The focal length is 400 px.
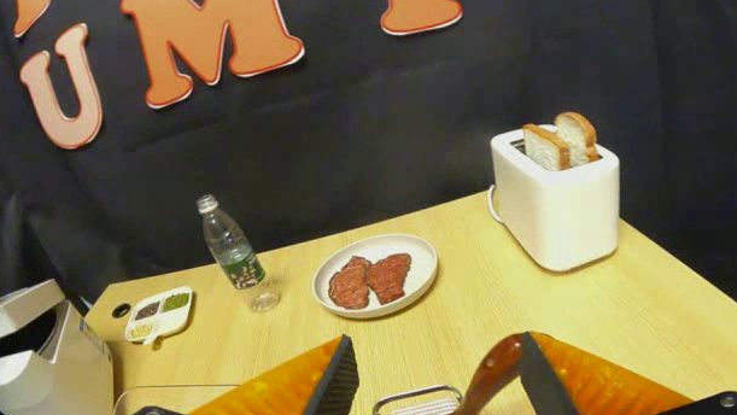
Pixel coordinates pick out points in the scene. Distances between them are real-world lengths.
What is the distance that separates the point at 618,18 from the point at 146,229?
48.38 inches

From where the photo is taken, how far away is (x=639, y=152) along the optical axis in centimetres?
70.6

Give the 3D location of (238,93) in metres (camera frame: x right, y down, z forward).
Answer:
(-0.257, -0.239, 0.682)

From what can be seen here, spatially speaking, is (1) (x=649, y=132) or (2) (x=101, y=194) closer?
(1) (x=649, y=132)

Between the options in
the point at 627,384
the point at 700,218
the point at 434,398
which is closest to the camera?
the point at 627,384

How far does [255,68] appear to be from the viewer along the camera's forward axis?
25.70 inches

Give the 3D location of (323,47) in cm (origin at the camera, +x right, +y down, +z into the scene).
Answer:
(-8.9, -32.0, 63.4)

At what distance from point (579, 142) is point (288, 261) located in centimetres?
57.2

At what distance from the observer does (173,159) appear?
0.763 m

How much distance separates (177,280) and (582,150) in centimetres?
85.7

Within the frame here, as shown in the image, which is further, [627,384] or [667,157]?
[667,157]

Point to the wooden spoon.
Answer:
(464, 409)

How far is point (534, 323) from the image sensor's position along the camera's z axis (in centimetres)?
40.9

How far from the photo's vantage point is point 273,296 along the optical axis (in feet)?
1.954

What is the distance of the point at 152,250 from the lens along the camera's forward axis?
915mm

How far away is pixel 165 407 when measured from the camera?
0.436 m

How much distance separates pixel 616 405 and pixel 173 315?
737 millimetres

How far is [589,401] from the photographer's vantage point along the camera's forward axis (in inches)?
3.26
